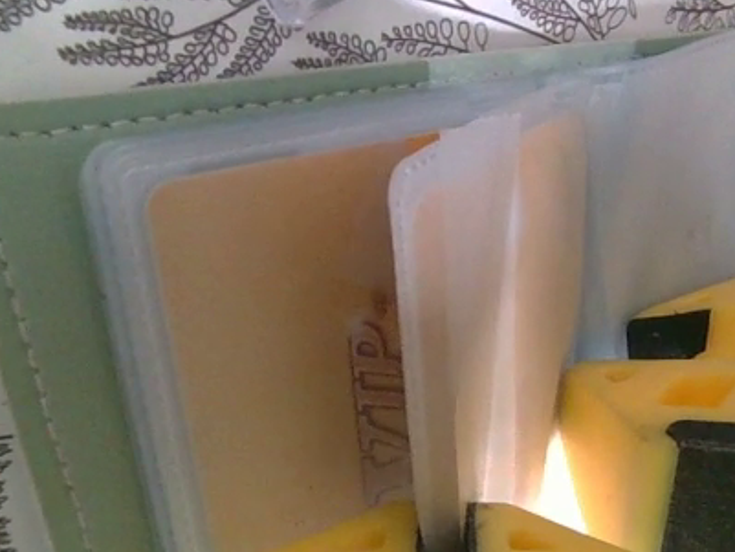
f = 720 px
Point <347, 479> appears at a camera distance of 0.101 metres.
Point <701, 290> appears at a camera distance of 0.133 metres.
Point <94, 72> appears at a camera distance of 0.080 metres.
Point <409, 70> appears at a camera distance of 0.099 metres.
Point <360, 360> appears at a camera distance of 0.097 metres.
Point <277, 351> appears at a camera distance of 0.091 metres.
